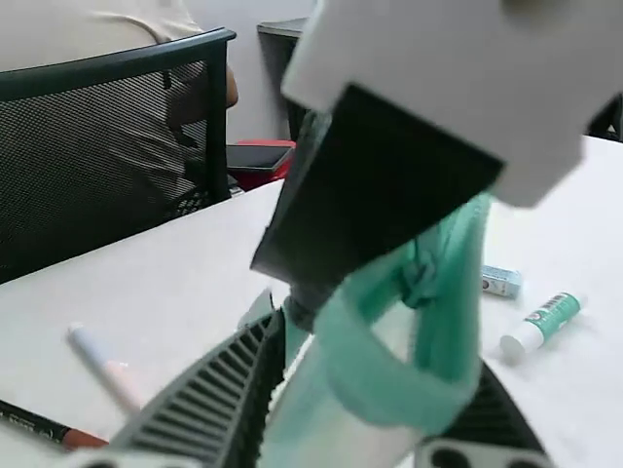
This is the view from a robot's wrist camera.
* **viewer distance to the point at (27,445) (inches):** 11.2
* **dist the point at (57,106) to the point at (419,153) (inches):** 22.6
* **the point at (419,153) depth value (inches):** 2.9
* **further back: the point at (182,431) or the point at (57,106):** point at (57,106)
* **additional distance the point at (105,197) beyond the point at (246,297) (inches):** 10.3
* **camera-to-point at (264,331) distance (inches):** 4.8
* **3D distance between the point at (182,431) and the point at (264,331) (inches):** 1.6
